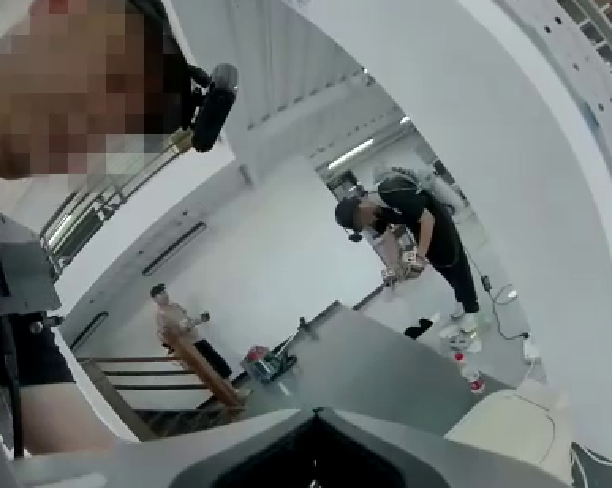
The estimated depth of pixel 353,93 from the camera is 322 cm.
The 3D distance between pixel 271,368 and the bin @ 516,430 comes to 294 cm.
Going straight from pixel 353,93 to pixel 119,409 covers 426 cm.
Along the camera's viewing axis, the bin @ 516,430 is 25 cm out.
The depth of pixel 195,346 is 262 cm.
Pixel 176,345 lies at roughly 243 cm from the camera.
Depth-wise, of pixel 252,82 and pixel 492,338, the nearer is pixel 492,338.
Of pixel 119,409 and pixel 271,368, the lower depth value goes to pixel 119,409.
